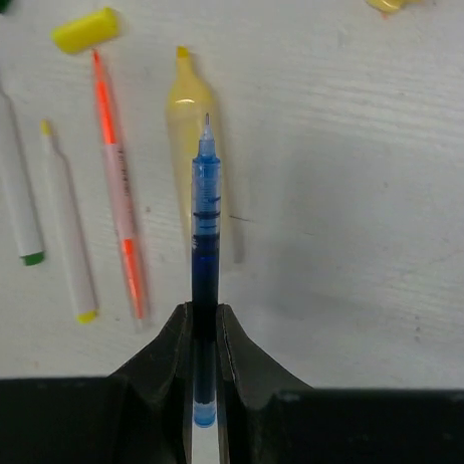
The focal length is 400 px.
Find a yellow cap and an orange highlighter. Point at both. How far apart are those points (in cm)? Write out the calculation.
Yellow cap: pixel (97, 27), depth ≈ 18.5 cm
Orange highlighter: pixel (116, 170), depth ≈ 20.0 cm
Gap in the image plane ≈ 6.5 cm
Depth gap = 20.0 - 18.5 = 1.5 cm
Straight-line distance = √(gap in the image plane² + depth gap²) = √(6.5² + 1.5²) = 6.7 cm
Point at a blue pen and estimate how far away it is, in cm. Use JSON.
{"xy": [205, 205], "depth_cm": 12.7}
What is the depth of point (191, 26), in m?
0.177
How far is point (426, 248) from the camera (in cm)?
17.1
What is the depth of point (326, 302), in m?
0.189
